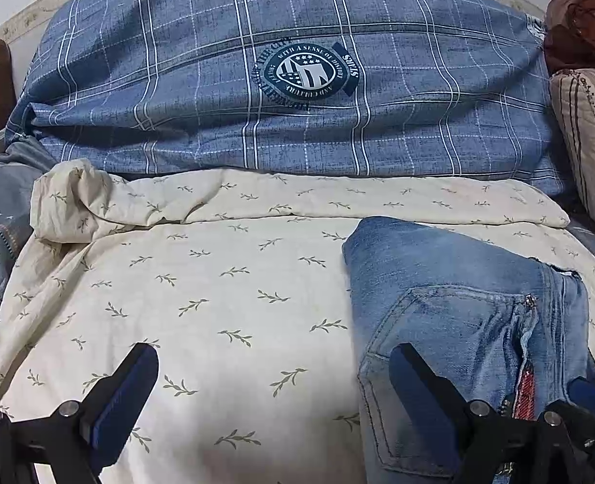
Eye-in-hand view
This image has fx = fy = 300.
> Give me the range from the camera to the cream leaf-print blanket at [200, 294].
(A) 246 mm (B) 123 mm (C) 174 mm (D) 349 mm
A
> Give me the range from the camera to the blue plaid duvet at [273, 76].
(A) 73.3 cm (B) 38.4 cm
B
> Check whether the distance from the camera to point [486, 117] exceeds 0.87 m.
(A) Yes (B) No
B
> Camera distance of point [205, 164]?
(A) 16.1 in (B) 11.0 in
A
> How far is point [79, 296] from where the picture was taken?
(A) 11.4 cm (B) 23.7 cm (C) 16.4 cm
B
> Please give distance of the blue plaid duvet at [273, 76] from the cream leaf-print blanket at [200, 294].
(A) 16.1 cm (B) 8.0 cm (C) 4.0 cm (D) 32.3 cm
D
